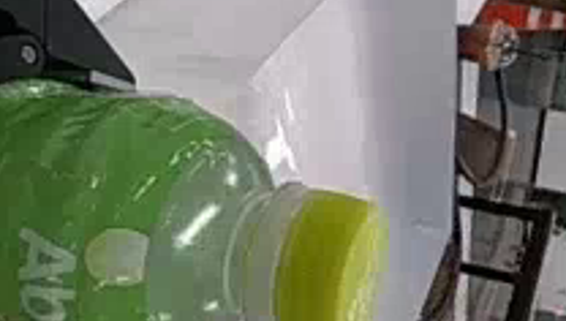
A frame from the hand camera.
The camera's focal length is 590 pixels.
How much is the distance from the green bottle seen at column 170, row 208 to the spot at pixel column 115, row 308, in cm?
2.7 centimetres
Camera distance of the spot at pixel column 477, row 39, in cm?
107.5 centimetres
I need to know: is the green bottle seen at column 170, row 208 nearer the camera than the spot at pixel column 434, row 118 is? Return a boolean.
true
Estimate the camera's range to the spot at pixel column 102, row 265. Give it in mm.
144 millimetres
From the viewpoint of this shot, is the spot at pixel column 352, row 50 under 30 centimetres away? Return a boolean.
false
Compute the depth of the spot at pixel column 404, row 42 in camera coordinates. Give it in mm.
475 millimetres
